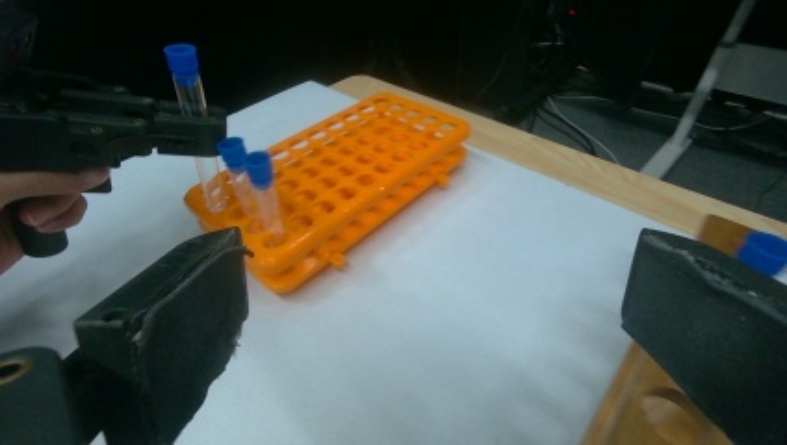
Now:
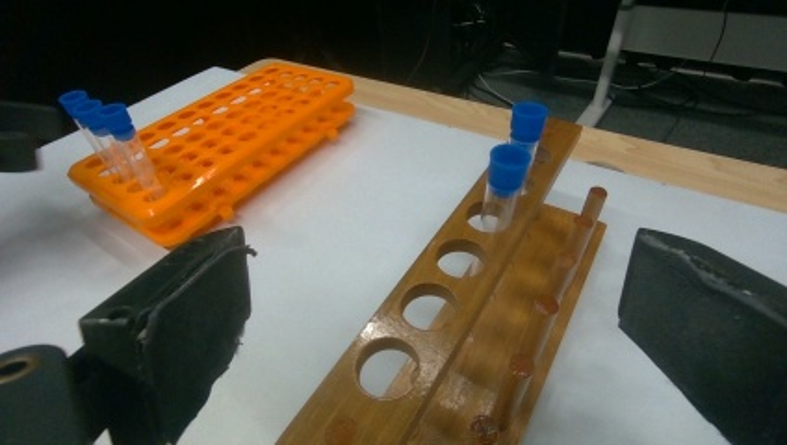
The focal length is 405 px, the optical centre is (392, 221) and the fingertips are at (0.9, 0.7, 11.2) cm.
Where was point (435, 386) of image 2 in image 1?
out of view
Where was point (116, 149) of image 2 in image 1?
[247, 187]
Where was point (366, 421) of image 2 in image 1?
out of view
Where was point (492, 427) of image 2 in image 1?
out of view
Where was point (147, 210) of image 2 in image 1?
[269, 258]
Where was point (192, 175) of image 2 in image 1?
[313, 219]
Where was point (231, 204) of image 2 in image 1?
[342, 251]
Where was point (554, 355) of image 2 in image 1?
out of view
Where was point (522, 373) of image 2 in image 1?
out of view
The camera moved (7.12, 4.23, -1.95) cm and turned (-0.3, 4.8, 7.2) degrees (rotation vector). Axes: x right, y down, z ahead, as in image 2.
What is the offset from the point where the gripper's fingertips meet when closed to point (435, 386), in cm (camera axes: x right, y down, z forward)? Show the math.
Match in image 1: out of view, so can't triangulate
Estimated depth ~ 14.3 cm
Right of the camera = (x - centre x) * depth / focal length = (435 - 392) * 14.3 / 405 = 1.5 cm
Down from the camera = (y - centre y) * depth / focal length = (386 - 221) * 14.3 / 405 = 5.8 cm
Offset = (right, down, depth) - fingertips = (1.5, 5.8, 14.3) - (0.9, 0.7, 11.2) = (0.6, 5.1, 3.1) cm
Between the fingers? no
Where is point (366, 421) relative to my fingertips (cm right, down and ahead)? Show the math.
Match in image 1: out of view, so can't triangulate
Estimated depth ~ 13.0 cm
Right of the camera = (x - centre x) * depth / focal length = (366 - 392) * 13.0 / 405 = -0.8 cm
Down from the camera = (y - centre y) * depth / focal length = (421 - 221) * 13.0 / 405 = 6.4 cm
Offset = (right, down, depth) - fingertips = (-0.8, 6.4, 13.0) - (0.9, 0.7, 11.2) = (-1.7, 5.7, 1.8) cm
Between the fingers? no
